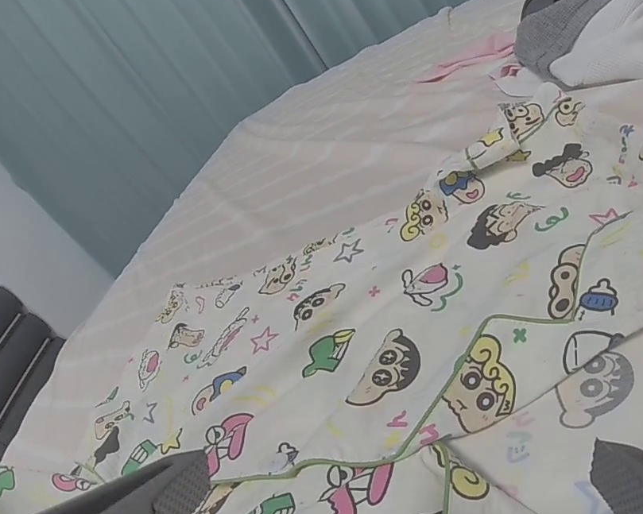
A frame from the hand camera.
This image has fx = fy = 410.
Q1. Estimate the distance between the camera and pixel (26,145). Measure in m.
A1. Pixel (26,145) sits about 1.8m away.

Q2. Estimate the camera's range to pixel (110,114). Measure in m.
A2. Looks like 1.7m.

Q3. Need to know the nearer one: pixel (469,203) or pixel (91,415).
A3. That would be pixel (469,203).

